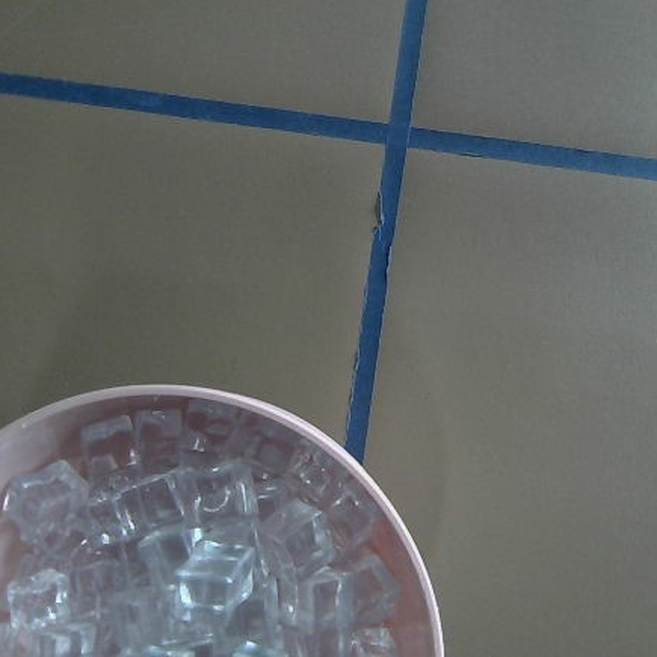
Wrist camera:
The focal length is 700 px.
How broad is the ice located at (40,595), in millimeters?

Around 23 mm, I'd say.

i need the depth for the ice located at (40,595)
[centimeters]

The camera is 28.1 cm from the ice located at (40,595).

